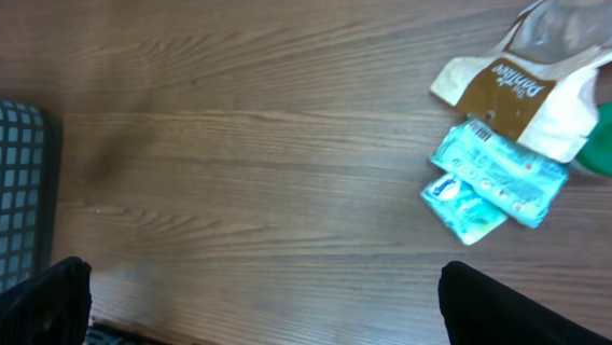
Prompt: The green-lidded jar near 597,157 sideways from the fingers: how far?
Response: It comes to 27.6 centimetres to the right.

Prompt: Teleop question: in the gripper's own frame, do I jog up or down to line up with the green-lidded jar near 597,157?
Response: The gripper should go down.

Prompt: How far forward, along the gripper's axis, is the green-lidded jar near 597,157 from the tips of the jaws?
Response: 19.6 centimetres or so.

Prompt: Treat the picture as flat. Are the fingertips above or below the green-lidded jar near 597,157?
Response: The fingertips appear below the green-lidded jar near 597,157 in the picture.

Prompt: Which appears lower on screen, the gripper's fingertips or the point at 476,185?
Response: The gripper's fingertips are lower in the image.

